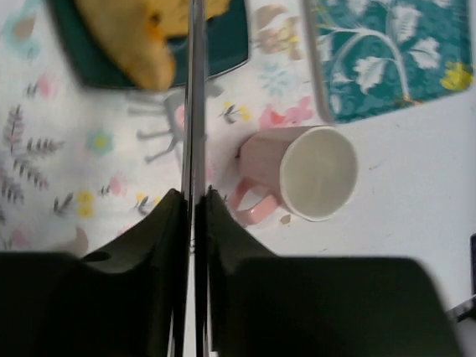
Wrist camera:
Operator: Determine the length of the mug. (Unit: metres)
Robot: 0.109 m
